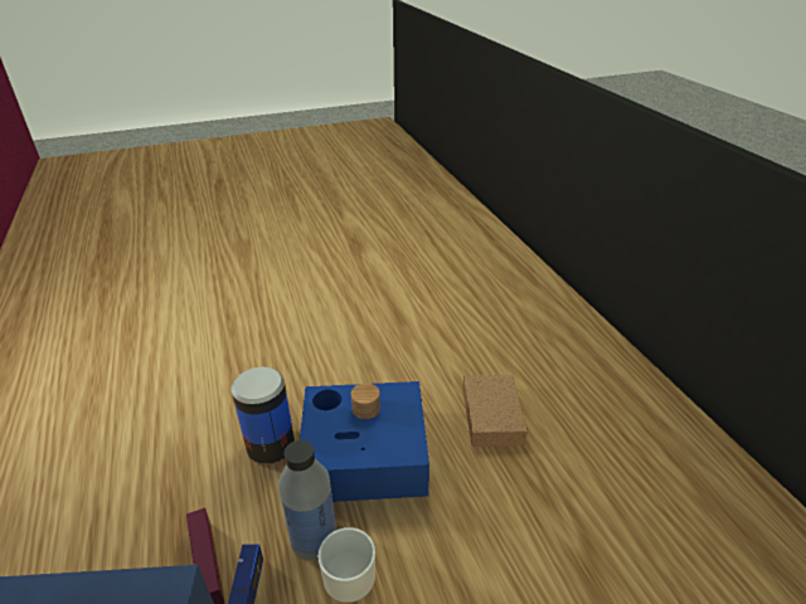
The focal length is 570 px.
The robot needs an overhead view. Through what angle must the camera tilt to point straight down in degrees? 54°.
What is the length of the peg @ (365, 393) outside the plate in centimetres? 3 cm.
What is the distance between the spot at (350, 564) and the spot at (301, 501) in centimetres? 12 cm.
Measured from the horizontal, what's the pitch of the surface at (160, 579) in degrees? 0°.
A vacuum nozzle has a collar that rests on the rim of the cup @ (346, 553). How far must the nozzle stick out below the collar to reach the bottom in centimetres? 4 cm.
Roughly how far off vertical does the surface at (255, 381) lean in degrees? 90°.
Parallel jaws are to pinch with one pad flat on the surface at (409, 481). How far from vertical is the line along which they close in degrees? 90°.
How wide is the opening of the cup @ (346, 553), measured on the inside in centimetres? 6 cm.
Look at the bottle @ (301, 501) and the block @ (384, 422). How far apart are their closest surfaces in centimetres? 2 cm.
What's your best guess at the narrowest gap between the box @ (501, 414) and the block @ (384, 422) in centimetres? 7 cm.
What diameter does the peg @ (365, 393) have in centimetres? 4 cm.
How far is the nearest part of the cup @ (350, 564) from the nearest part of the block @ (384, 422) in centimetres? 7 cm.
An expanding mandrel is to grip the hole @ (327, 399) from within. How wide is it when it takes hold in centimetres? 4 cm.
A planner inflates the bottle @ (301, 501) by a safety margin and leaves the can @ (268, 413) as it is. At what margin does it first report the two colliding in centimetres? 10 cm.
